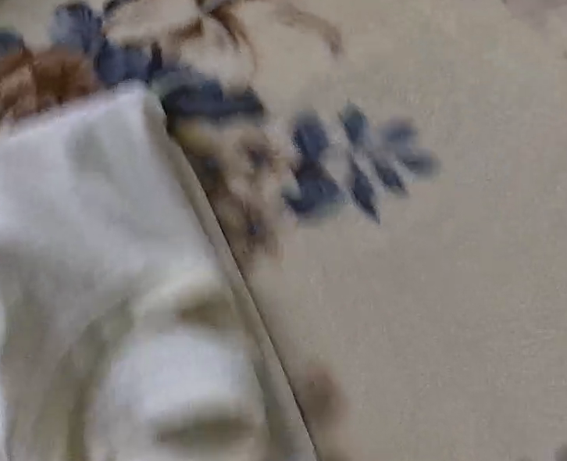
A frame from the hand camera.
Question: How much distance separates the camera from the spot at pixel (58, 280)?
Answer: 18.2 cm

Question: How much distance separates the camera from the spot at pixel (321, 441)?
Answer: 16.7 cm

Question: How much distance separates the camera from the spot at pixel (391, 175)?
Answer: 19.8 cm

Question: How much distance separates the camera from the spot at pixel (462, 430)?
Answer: 16.4 cm

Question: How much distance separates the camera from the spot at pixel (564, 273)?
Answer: 17.5 cm

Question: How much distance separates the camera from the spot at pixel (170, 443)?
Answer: 16.6 cm

